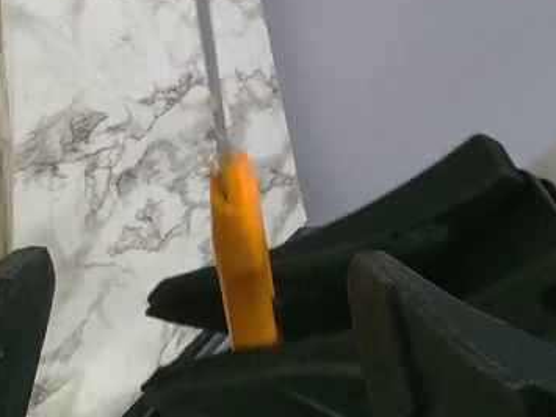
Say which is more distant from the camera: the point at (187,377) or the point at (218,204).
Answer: point at (187,377)
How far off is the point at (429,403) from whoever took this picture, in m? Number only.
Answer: 0.097
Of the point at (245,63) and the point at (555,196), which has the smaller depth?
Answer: point at (555,196)
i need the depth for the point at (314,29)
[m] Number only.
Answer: 0.689
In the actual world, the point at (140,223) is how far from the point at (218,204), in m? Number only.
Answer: 0.335
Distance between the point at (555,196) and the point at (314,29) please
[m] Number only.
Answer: 0.528
